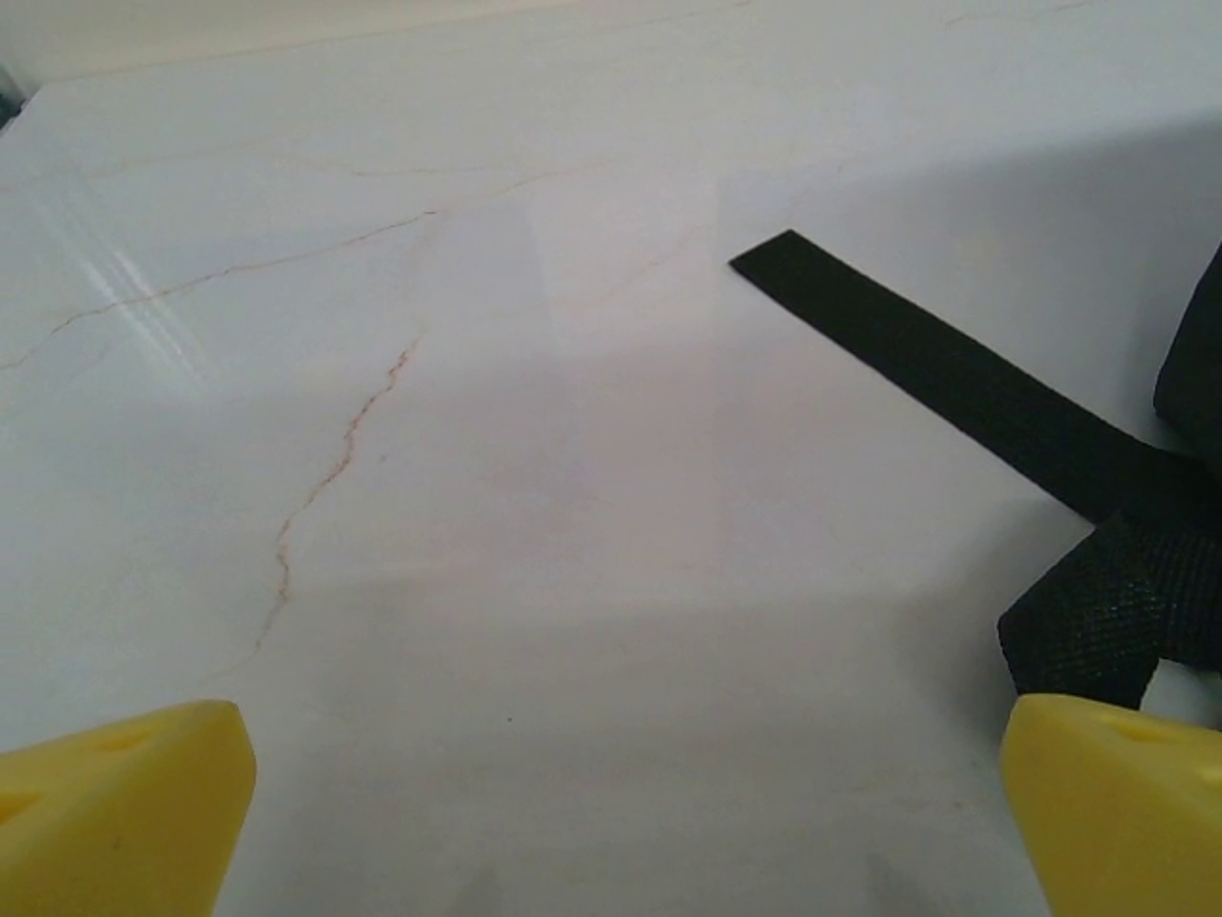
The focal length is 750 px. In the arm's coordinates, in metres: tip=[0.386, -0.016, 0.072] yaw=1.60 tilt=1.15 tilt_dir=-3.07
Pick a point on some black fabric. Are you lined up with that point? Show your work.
Black fabric: at (1131, 600)
Going straight down, the gripper lands at: (657, 837)
Offset right in the image ≈ 0.085 m
Offset up in the image ≈ 0.029 m
Image right, in the arm's axes = (cos(yaw), sin(yaw)) = (cos(1.60), sin(1.60)) = (-0.029, 1.000)
Image up, in the arm's axes = (-sin(yaw), cos(yaw)) = (-1.000, -0.029)
Move = offset right × image right + offset up × image up = 0.085 × (-0.029, 1.000) + 0.029 × (-1.000, -0.029) = (-0.031, 0.084) m
Target = tip + move = (0.386, -0.016) + (-0.031, 0.084) = (0.355, 0.068) m
Distance to move = √((-0.031)² + 0.084²) = 0.090 m
Lined up (within 0.02 m)? 0.090 ≥ 0.02, so no
